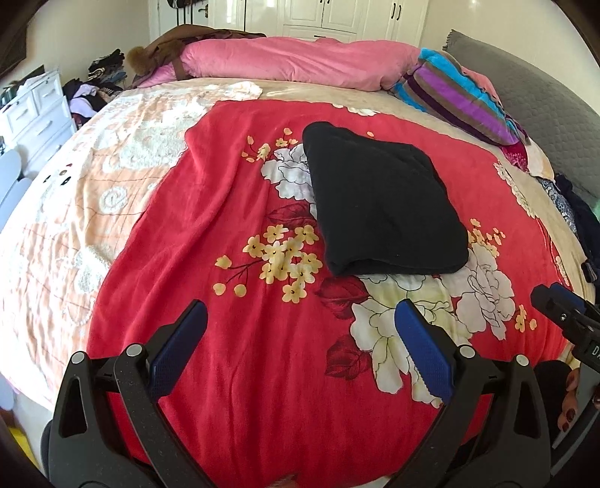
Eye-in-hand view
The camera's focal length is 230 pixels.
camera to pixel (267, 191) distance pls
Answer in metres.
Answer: ~0.311 m.
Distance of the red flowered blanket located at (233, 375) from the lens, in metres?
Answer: ~0.164 m.
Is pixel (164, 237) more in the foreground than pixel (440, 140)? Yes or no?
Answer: Yes.
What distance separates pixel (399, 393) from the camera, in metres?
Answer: ~0.163 m.
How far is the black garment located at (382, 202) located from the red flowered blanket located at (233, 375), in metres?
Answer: ~0.219 m.
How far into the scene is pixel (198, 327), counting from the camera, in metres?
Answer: ~0.097 m.
